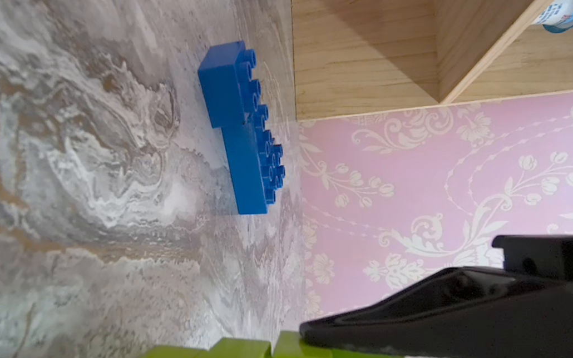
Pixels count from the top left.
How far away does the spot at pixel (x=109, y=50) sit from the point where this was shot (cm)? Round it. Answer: 11 cm
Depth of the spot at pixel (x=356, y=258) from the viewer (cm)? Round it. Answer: 71 cm
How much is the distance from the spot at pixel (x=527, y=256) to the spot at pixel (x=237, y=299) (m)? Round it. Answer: 0.15 m
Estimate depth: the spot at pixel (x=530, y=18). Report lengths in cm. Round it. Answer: 35 cm
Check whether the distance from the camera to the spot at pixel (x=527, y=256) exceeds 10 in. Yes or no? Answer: no
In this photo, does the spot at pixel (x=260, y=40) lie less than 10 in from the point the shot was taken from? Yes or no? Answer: no
